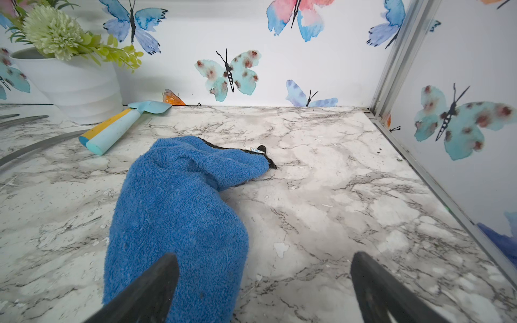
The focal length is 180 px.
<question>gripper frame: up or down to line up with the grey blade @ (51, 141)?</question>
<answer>down</answer>
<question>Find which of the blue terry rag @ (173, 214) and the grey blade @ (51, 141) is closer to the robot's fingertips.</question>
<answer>blue terry rag</answer>
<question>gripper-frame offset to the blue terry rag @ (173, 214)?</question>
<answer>left: 7.7 cm, down: 2.3 cm, forward: 5.9 cm</answer>
